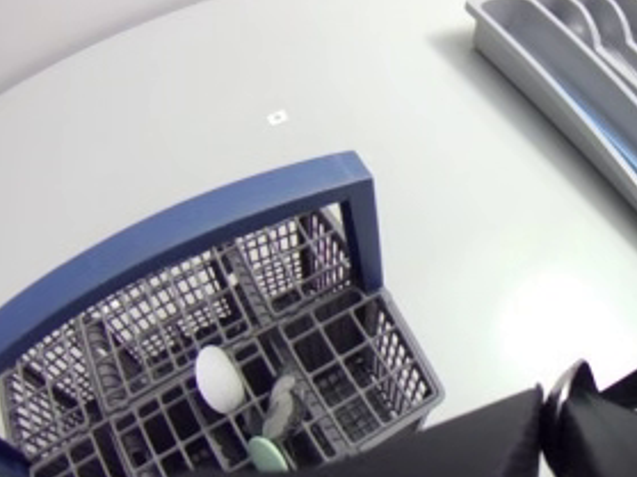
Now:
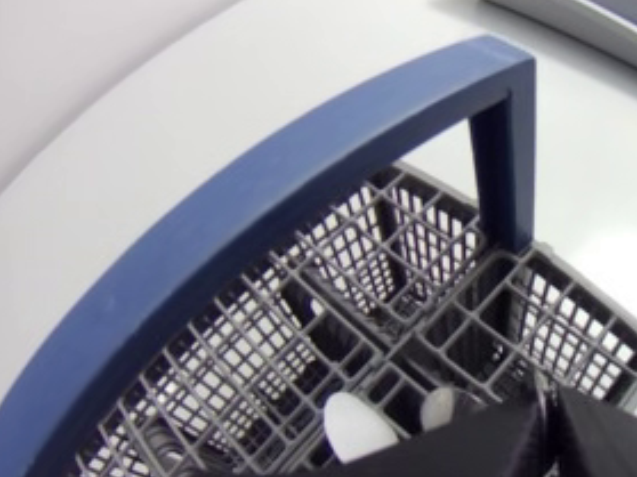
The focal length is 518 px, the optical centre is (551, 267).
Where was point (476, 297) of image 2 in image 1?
[326, 313]
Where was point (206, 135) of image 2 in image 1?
[203, 101]
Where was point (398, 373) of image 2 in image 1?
[258, 347]
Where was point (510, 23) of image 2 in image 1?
[489, 78]
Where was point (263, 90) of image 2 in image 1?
[262, 76]
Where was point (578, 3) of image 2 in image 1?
[545, 82]
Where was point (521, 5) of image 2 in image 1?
[503, 66]
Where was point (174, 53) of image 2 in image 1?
[203, 11]
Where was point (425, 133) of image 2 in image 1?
[277, 216]
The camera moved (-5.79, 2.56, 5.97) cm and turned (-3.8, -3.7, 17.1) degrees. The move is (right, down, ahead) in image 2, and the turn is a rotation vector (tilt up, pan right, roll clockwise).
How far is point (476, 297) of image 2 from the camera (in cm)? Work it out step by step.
In image 1: (326, 313)
Lens distortion: too large to triangulate
Depth: about 17.5 cm
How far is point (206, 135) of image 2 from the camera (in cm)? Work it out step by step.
In image 1: (203, 101)
Lens distortion: too large to triangulate
Depth: about 36.0 cm
